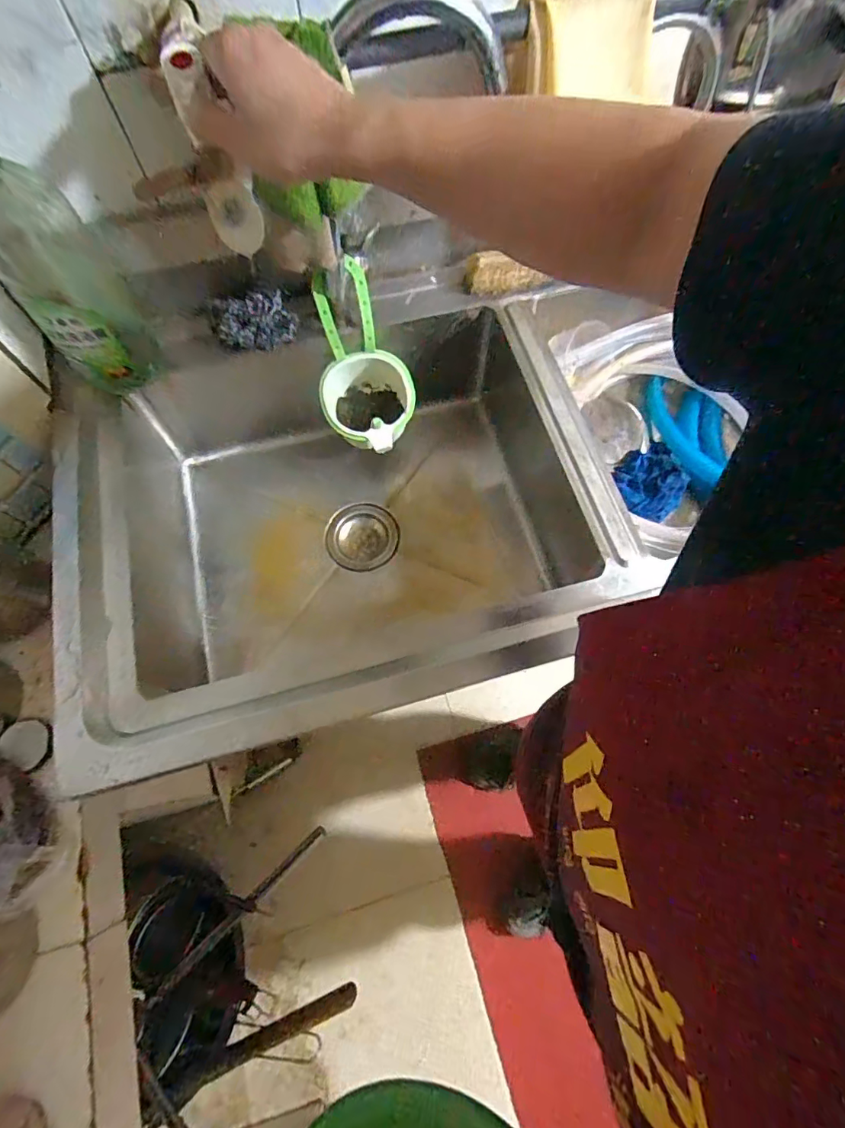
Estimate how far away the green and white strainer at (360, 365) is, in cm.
68.3
